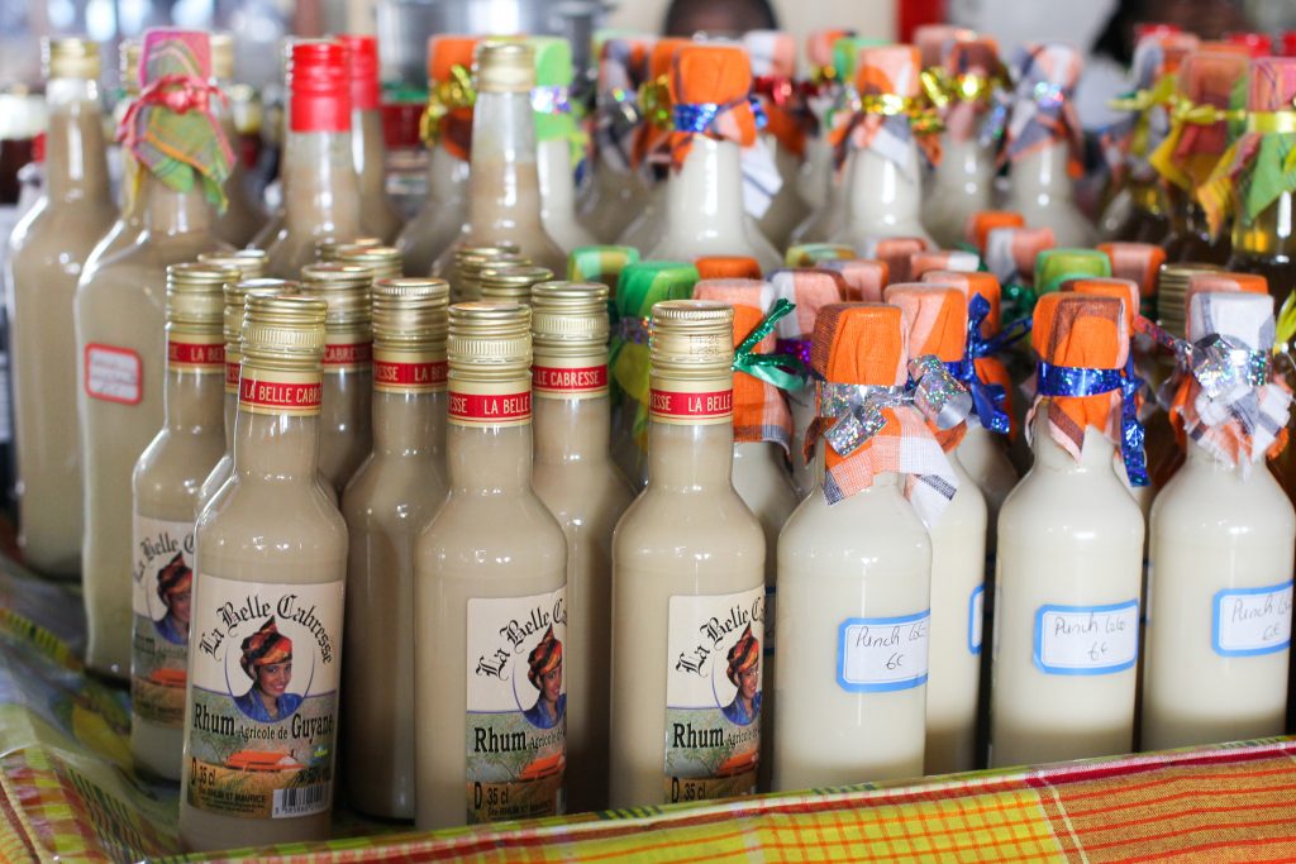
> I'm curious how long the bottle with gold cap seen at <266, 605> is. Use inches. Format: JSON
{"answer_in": 8.3}
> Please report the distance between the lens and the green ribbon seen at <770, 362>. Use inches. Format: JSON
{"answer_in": 39.1}
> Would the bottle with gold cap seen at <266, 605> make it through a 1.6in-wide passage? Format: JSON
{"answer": false}
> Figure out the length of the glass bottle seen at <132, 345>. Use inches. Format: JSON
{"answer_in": 12.3}
